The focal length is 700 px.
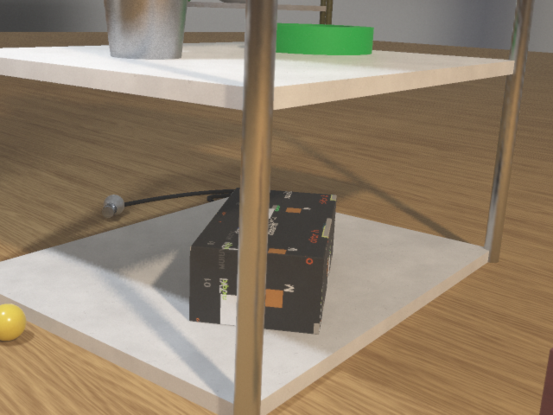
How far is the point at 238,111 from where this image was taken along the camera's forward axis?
1.61 metres

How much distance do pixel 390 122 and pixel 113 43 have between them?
3.623 ft

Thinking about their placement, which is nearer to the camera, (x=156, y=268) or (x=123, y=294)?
(x=123, y=294)

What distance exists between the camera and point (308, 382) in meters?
0.45

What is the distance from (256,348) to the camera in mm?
382

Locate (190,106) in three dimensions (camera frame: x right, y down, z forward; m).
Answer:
(-0.204, -0.239, 1.663)

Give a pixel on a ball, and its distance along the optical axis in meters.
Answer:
[7, 322], 0.477 meters

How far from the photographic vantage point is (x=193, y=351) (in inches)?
18.27

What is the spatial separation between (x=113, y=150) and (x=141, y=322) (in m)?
0.68

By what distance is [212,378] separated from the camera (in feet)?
1.42

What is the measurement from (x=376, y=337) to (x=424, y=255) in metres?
0.17

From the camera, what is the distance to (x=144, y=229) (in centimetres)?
70.9

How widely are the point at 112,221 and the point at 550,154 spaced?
0.83m

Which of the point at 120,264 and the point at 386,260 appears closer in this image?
the point at 120,264

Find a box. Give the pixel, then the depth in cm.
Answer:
(286,262), 48.6 cm

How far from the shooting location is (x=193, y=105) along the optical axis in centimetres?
167.9

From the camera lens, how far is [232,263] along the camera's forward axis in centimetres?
49.1

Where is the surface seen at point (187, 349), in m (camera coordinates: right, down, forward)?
(-0.059, 0.094, 0.466)

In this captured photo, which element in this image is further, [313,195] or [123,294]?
[313,195]
